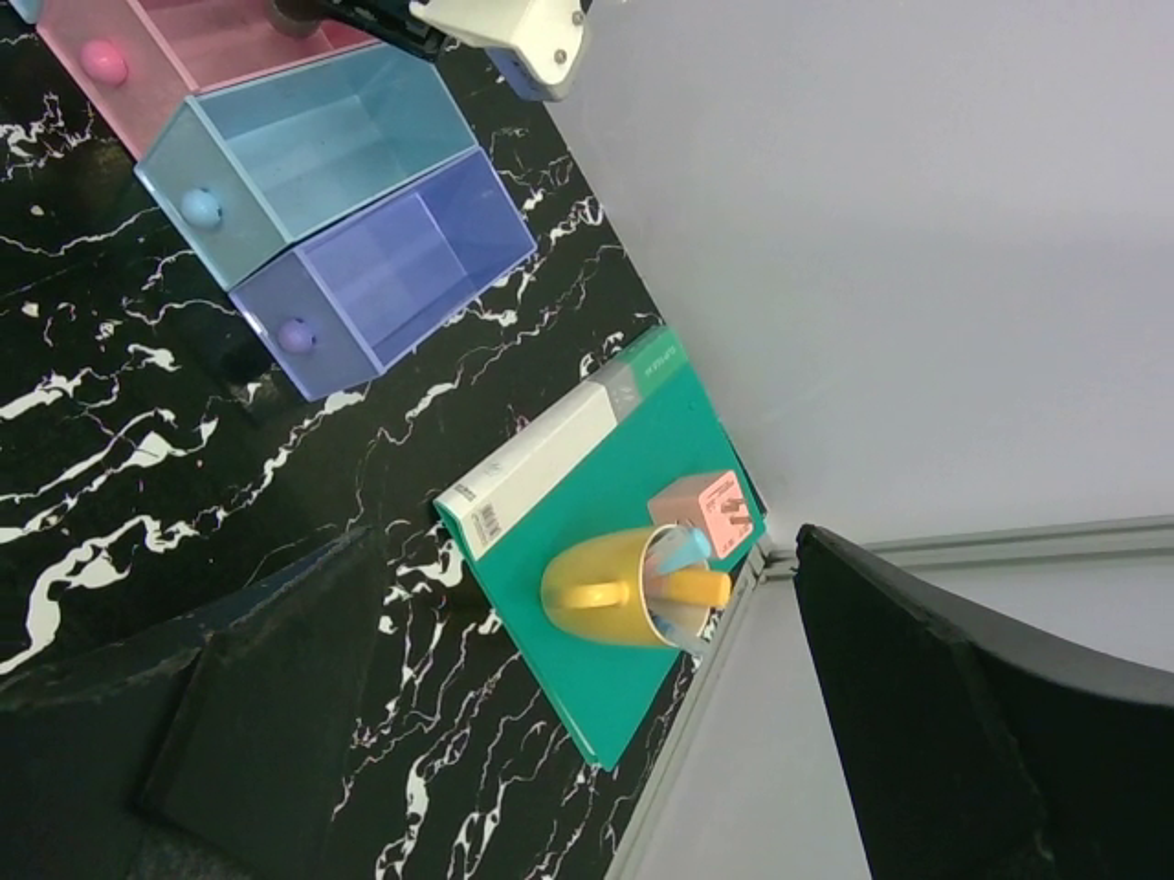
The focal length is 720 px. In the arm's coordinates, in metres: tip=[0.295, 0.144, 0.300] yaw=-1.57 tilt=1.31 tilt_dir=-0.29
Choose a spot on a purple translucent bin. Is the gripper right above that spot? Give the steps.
Purple translucent bin: at (320, 334)
Going straight down, the gripper lands at: (143, 619)
Error right in the image ≈ 0.044 m
Error up in the image ≈ 0.144 m
Image right, in the arm's axes = (cos(yaw), sin(yaw)) = (cos(-1.57), sin(-1.57)) = (0.001, -1.000)
Image up, in the arm's axes = (-sin(yaw), cos(yaw)) = (1.000, 0.001)
Move = error right × image right + error up × image up = 0.044 × (0.001, -1.000) + 0.144 × (1.000, 0.001) = (0.144, -0.044) m
Goal = tip + move = (0.295, 0.144) + (0.144, -0.044) = (0.439, 0.100) m
Distance to move = √(0.144² + (-0.044)²) = 0.151 m
Lined up (within 0.02 m)? 0.151 ≥ 0.02, so no
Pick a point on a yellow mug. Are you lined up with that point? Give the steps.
Yellow mug: at (593, 585)
Going straight down, the gripper lands at: (143, 619)
Error right in the image ≈ 0.215 m
Error up in the image ≈ 0.026 m
Image right, in the arm's axes = (cos(yaw), sin(yaw)) = (cos(-1.57), sin(-1.57)) = (0.001, -1.000)
Image up, in the arm's axes = (-sin(yaw), cos(yaw)) = (1.000, 0.001)
Move = error right × image right + error up × image up = 0.215 × (0.001, -1.000) + 0.026 × (1.000, 0.001) = (0.026, -0.215) m
Goal = tip + move = (0.295, 0.144) + (0.026, -0.215) = (0.321, -0.071) m
Distance to move = √(0.026² + (-0.215)²) = 0.217 m
Lined up (within 0.02 m)? 0.217 ≥ 0.02, so no
